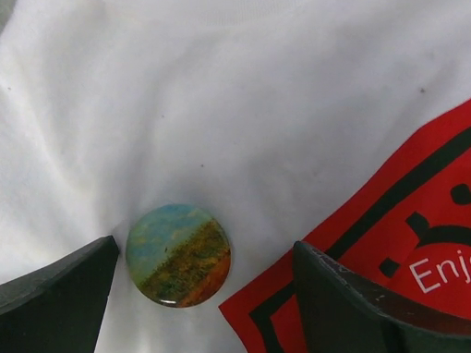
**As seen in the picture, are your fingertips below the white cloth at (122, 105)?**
Yes.

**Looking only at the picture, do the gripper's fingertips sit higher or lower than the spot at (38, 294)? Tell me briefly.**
The gripper's fingertips are higher in the picture.

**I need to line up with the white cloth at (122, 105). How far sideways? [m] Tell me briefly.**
Something like 0.033 m to the left.

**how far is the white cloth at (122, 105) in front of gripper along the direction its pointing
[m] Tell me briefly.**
0.042 m more.

